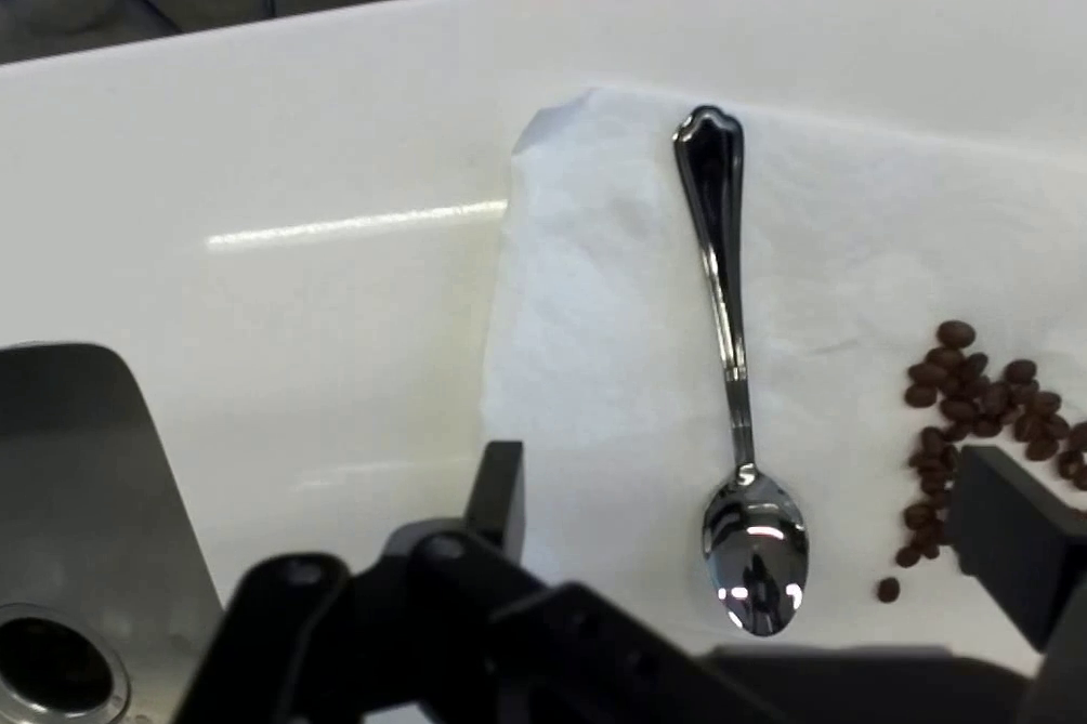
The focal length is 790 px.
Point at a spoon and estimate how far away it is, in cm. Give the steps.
Position in the image: (756, 528)
Opposite edges: (724, 112), (761, 636)
Apparent size = sqrt((761 - 724)**2 + (636 - 112)**2) = 525 px
Real size ~ 16.3 cm
Distance from the camera = focal length * real size / apparent size = 790 * 16.3 / 525 = 24.5 cm
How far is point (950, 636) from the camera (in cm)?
28.3
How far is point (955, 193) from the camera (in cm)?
22.4
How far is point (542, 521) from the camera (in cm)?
27.7
